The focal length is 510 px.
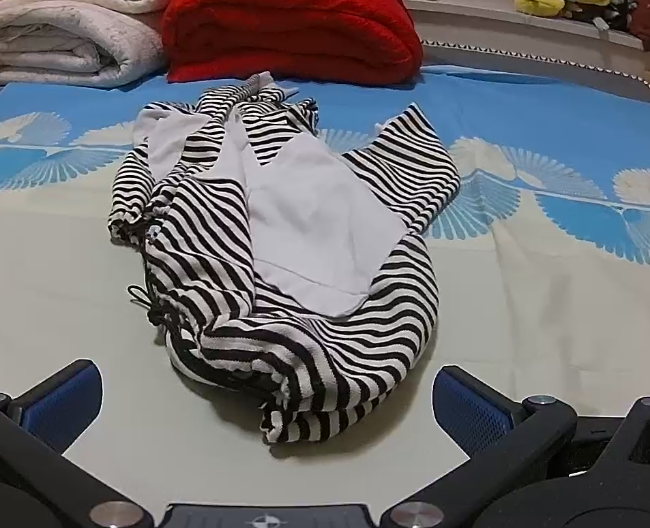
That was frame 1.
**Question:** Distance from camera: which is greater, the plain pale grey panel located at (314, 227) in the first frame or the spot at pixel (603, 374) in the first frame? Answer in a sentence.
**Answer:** The plain pale grey panel located at (314, 227) in the first frame is the more distant one.

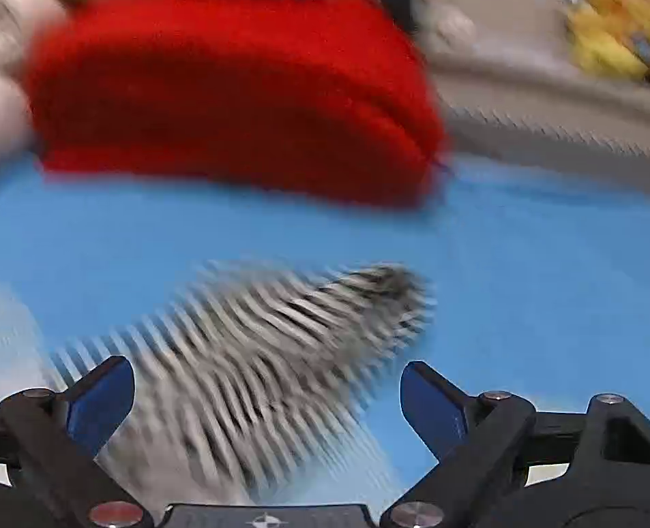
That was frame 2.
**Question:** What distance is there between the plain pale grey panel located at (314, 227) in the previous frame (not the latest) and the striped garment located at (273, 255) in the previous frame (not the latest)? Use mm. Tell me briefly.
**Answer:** approx 59 mm

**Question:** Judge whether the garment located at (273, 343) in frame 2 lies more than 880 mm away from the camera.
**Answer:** No.

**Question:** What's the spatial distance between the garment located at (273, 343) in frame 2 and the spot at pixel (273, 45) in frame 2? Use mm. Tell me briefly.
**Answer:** About 374 mm, straight-line.

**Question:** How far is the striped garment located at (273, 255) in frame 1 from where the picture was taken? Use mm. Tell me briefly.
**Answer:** 539 mm, roughly.

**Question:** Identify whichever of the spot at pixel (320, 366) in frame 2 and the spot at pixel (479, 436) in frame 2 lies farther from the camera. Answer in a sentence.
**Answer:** The spot at pixel (320, 366) in frame 2 lies farther out.

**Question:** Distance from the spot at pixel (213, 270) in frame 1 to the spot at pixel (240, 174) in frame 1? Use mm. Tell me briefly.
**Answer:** 209 mm or so.

